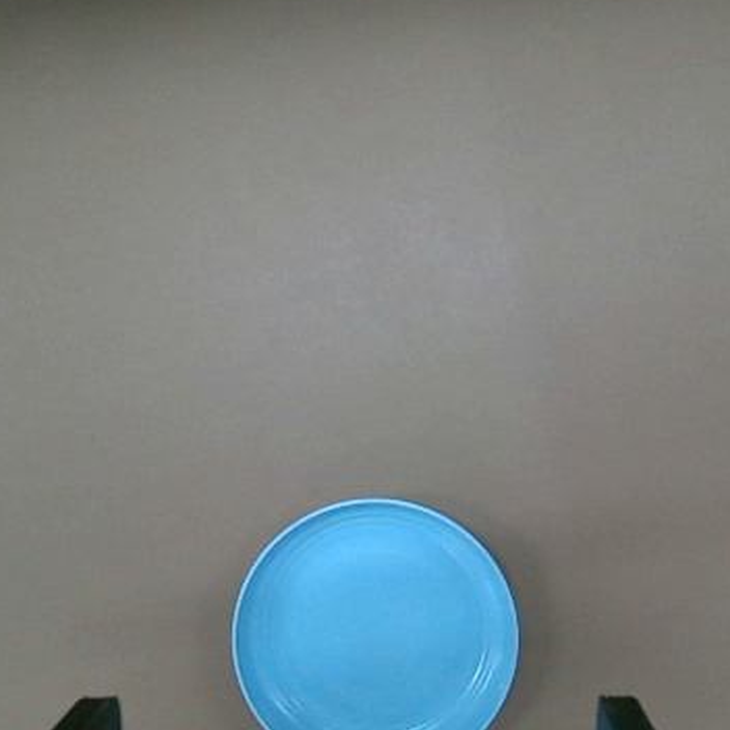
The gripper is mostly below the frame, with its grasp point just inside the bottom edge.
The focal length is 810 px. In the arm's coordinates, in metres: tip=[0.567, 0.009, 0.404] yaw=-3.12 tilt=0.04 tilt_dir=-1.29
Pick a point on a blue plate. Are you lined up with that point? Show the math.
Blue plate: at (376, 616)
Going straight down, the gripper lands at: (405, 465)
Gap right in the image ≈ -0.022 m
Gap up in the image ≈ -0.108 m
Image right, in the arm's axes = (cos(yaw), sin(yaw)) = (cos(-3.12), sin(-3.12)) = (-1.000, -0.022)
Image up, in the arm's axes = (-sin(yaw), cos(yaw)) = (0.022, -1.000)
Move = gap right · image right + gap up · image up = -0.022 · (-1.000, -0.022) + (-0.108) · (0.022, -1.000) = (0.020, 0.108) m
New position = tip + move = (0.567, 0.009) + (0.020, 0.108) = (0.587, 0.117) m
Length of the move = √(0.020² + 0.108²) = 0.110 m
Lined up (within 0.02 m)? 0.110 ≥ 0.02, so no
